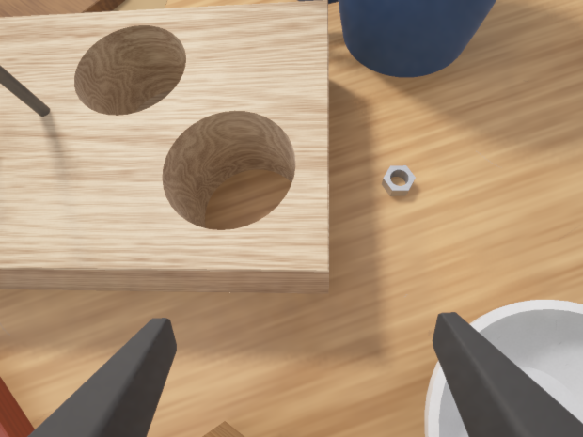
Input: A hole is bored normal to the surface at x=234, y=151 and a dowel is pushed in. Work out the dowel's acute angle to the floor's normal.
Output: 90°
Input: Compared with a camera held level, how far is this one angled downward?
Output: 68°
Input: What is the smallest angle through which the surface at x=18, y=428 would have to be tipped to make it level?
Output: 90°
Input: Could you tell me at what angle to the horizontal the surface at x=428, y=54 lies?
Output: 82°
